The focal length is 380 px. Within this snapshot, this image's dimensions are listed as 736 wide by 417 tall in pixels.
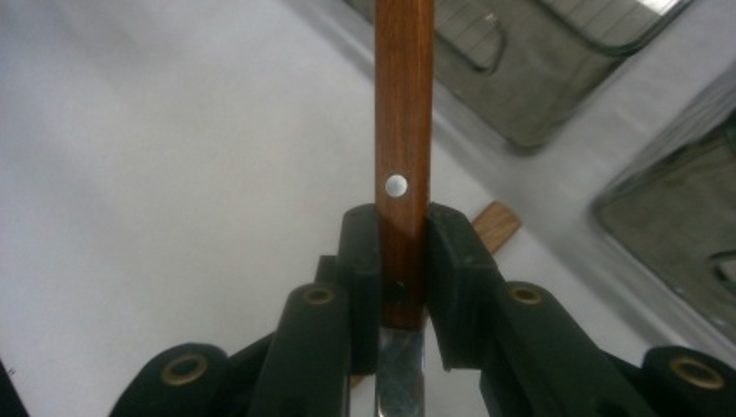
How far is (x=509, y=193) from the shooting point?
6.83 inches

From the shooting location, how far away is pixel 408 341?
86 mm

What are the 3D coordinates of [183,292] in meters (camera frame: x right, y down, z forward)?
(-0.085, 0.039, 0.174)

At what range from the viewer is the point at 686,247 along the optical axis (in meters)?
0.132

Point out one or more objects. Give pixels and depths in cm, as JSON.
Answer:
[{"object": "knife", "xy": [403, 113], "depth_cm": 8.1}]

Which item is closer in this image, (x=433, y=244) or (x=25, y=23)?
(x=433, y=244)

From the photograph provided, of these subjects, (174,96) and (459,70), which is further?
(174,96)

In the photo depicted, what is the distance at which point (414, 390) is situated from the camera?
0.276ft

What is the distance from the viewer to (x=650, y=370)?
0.056 meters

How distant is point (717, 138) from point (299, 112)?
16.2cm

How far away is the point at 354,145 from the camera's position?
0.186 meters

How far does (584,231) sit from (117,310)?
0.709ft

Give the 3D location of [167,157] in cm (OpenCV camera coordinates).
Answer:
(-10.3, -2.6, 19.3)

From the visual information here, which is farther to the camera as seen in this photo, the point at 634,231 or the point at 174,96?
the point at 174,96

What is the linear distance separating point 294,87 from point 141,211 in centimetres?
9.9

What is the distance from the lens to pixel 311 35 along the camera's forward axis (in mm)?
204

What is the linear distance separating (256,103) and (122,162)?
0.076 meters

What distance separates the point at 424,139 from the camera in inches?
3.24
